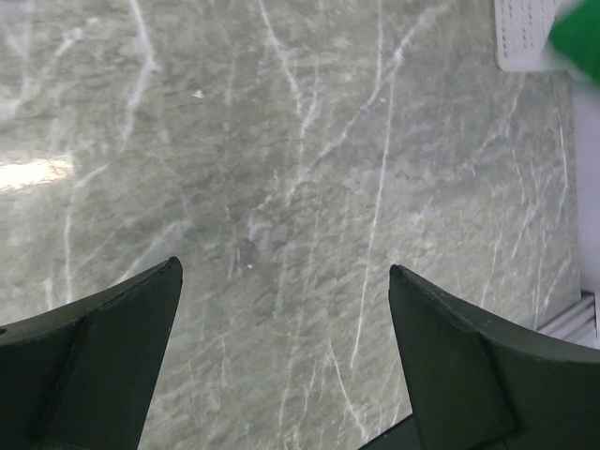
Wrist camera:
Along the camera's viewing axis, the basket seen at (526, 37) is 44 centimetres out.
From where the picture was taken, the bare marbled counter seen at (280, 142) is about 35 centimetres away.
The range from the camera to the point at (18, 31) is 25 centimetres.
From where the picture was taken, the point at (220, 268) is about 33 centimetres away.
